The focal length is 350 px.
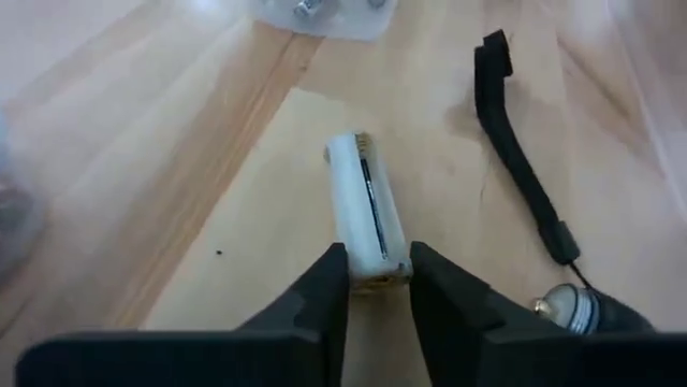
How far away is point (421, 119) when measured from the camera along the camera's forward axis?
0.161 metres

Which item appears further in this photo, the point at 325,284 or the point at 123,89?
the point at 123,89

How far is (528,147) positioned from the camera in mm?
164

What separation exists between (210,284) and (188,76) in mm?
95

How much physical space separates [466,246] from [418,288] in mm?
42

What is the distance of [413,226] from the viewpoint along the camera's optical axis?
0.127 meters

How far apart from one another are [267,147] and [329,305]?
8.4cm

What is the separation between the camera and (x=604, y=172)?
0.538 feet

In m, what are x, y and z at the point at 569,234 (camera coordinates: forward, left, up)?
(0.131, -0.085, -0.014)

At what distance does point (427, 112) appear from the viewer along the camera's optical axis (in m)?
0.165

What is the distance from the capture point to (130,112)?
0.133 m

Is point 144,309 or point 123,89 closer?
point 144,309

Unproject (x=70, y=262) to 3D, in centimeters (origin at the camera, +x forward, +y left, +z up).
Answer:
(9.8, 7.9, -1.8)

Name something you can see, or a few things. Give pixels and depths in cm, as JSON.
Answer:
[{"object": "metal-tipped black cap", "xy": [575, 310], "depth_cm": 9.7}, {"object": "white cylinder", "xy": [363, 204], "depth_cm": 10.7}, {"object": "black strap", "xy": [515, 151], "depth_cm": 15.2}]

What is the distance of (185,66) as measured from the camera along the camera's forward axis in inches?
6.01

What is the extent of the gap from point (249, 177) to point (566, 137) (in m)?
0.156

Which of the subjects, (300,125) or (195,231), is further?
(300,125)

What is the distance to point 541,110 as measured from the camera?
0.183 metres
